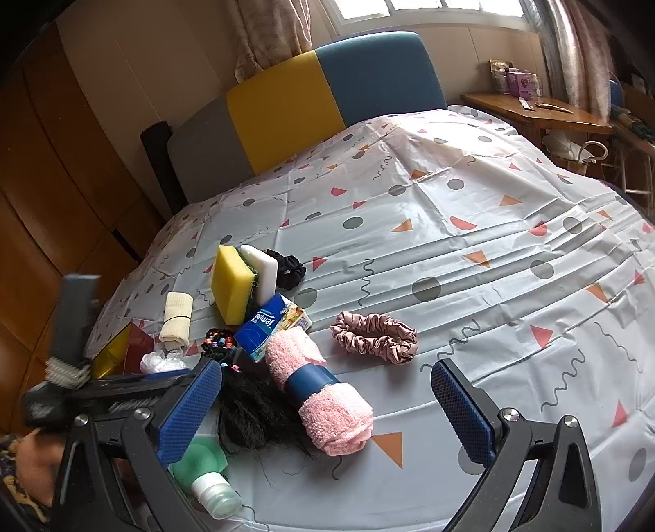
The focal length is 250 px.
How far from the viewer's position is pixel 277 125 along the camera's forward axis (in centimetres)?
73.7

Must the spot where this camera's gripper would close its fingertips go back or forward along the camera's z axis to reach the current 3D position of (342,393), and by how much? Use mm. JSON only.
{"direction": "forward", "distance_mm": 44}

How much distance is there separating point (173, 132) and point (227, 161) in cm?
50.2

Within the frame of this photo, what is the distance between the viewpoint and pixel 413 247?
0.287 m

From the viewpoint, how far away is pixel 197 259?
48.7 cm

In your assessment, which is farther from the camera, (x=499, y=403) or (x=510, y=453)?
(x=499, y=403)

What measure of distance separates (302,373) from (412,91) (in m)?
0.874

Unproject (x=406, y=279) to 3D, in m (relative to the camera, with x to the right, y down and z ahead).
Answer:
(0.087, -0.007, 0.261)

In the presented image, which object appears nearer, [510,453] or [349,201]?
[510,453]

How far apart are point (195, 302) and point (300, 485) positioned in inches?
12.74

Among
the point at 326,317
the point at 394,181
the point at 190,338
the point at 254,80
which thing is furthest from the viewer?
the point at 254,80

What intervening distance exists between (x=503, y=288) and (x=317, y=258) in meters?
0.233

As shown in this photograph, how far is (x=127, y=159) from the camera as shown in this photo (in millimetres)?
1017

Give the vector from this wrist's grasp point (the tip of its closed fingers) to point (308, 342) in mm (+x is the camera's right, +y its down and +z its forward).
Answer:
(-16, 14, 92)

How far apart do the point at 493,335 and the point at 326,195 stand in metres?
0.383

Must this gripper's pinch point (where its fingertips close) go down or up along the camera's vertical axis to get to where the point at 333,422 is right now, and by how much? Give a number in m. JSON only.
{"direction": "down", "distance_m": 0.058}

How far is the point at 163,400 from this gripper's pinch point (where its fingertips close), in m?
0.084

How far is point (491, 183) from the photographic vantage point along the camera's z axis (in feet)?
0.963

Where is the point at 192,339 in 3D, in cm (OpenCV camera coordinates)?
(-18.9, 7.6, 31.8)

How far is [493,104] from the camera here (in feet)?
1.807

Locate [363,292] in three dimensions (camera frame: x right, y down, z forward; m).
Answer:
(0.041, 0.007, 0.271)

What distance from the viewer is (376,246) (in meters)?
0.311

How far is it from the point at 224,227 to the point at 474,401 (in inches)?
22.60

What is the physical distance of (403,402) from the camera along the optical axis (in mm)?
181

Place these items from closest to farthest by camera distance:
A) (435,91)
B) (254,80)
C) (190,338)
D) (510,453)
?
(510,453)
(190,338)
(435,91)
(254,80)

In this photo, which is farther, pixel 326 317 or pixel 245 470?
pixel 326 317

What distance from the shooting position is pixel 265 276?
0.908 ft
